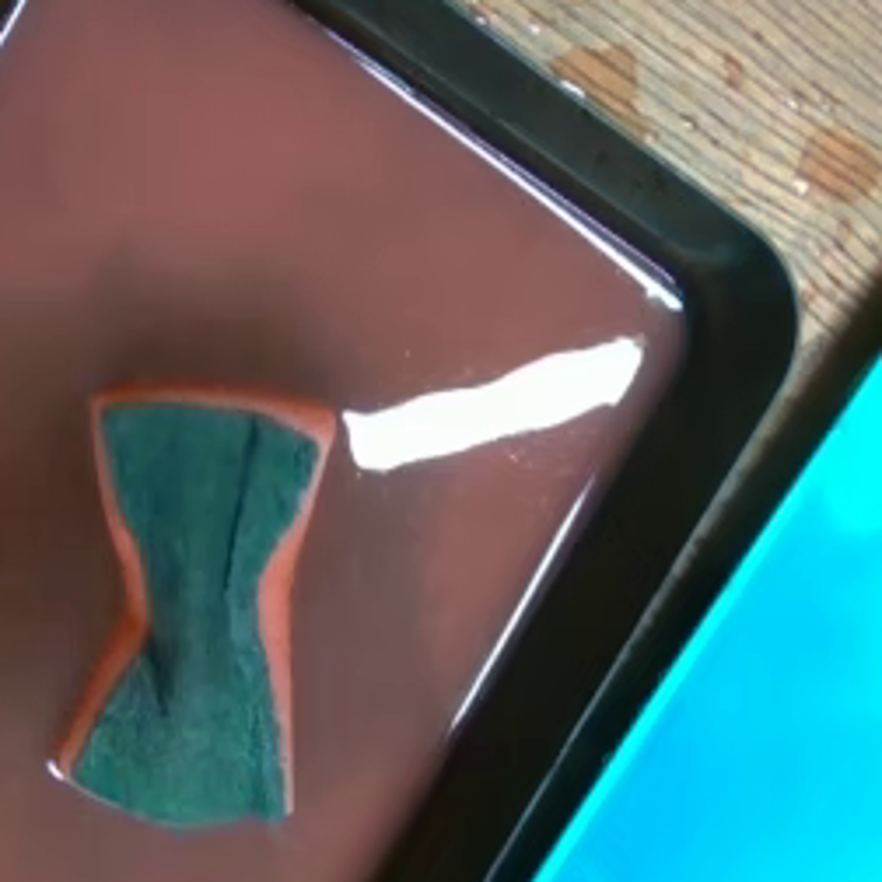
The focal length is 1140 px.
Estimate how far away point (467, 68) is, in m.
0.26
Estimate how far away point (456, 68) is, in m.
0.26
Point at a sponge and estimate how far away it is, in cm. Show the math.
Pixel: (208, 453)
Edges: (170, 825), (217, 390)
Size in pixels = sqrt((217 - 170)**2 + (825 - 390)**2) = 438 px
True size ~ 9.5 cm
Distance from the camera = focal length * true size / size in pixels = 1140 * 9.5 / 438 = 24.7 cm
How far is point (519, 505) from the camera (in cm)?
28.2
